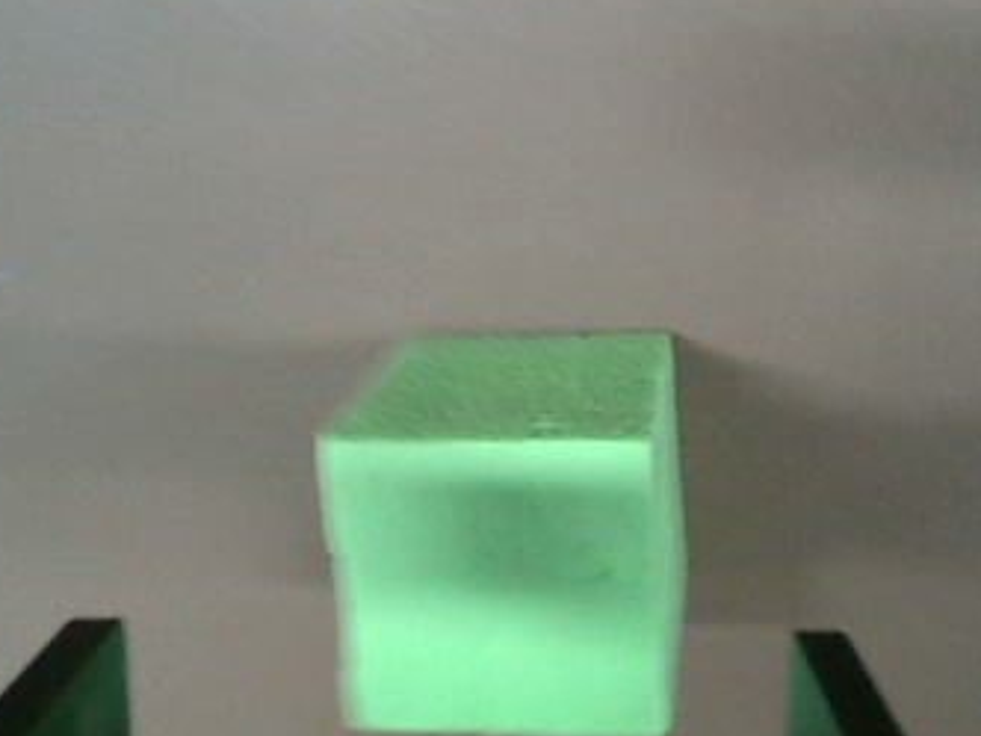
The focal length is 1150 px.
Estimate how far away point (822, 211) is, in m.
0.243
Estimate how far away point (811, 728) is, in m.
0.138
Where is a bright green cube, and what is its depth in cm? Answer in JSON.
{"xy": [500, 474], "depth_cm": 20.0}
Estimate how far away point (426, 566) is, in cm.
20.8
